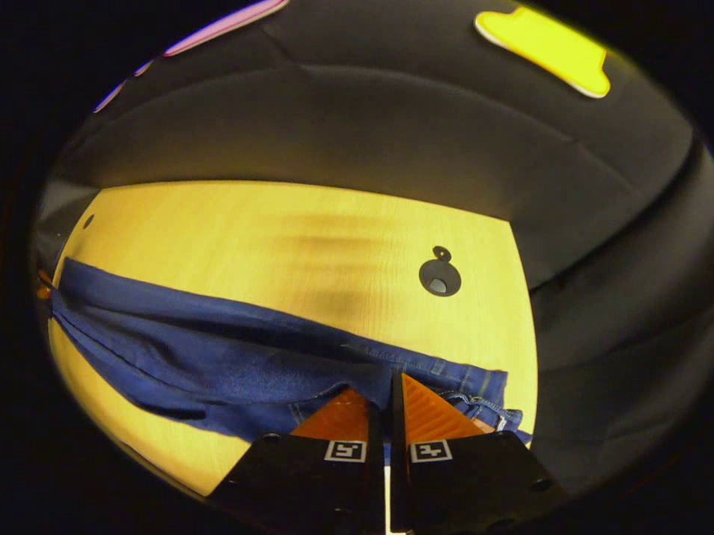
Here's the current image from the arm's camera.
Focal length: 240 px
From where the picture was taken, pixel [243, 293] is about 247 mm away.
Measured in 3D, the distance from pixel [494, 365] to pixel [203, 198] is 497 mm.
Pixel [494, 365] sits 215 mm from the camera.
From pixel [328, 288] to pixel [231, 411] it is 173 mm.
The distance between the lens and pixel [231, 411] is 121 mm.
